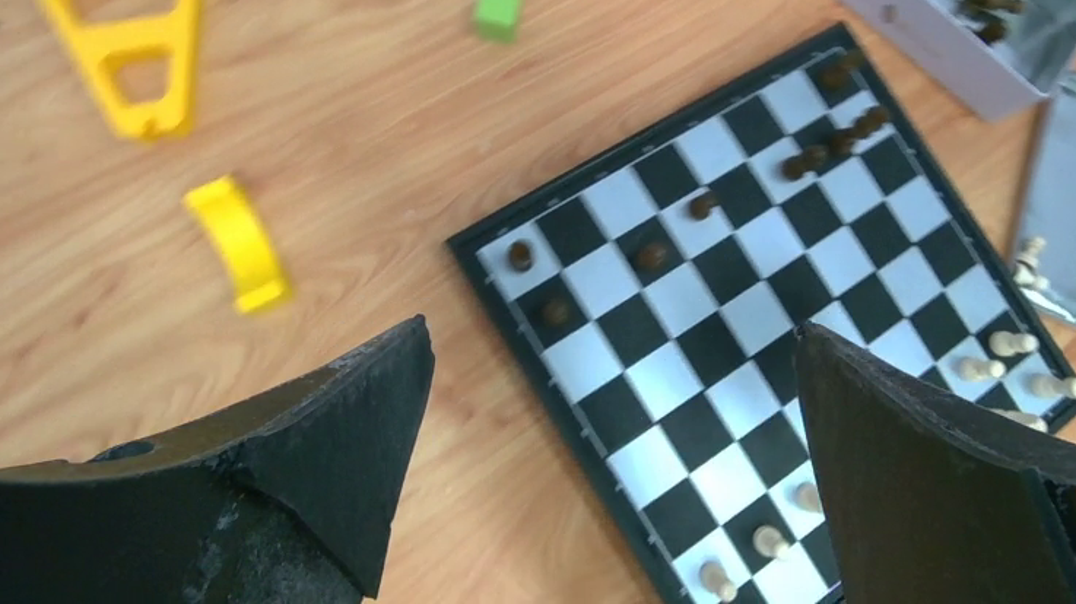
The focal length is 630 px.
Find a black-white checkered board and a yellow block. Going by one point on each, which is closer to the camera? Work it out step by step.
Black-white checkered board: pixel (850, 247), depth: about 41.6 cm
Yellow block: pixel (218, 203), depth: about 35.3 cm
Depths: 35.3 < 41.6
Closer to the camera: yellow block
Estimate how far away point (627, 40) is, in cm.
43.6
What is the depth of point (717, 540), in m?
0.372
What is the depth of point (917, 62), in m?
0.471
